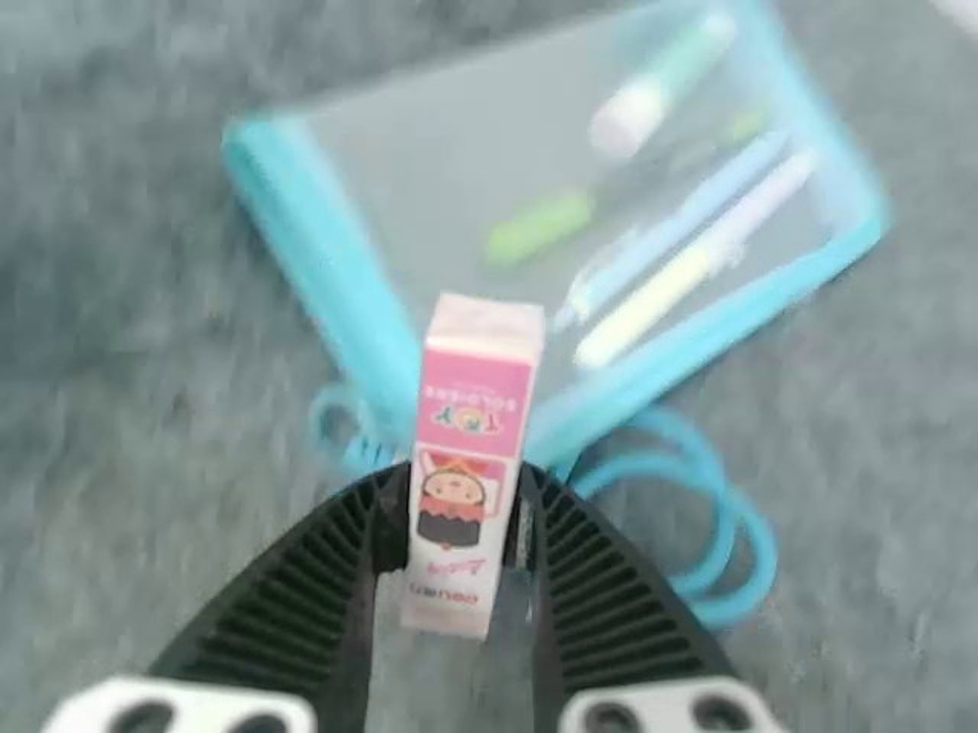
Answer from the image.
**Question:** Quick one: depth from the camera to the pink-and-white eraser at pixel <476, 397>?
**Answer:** 10.4cm

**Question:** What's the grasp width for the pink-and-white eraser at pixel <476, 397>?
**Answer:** 1.7cm

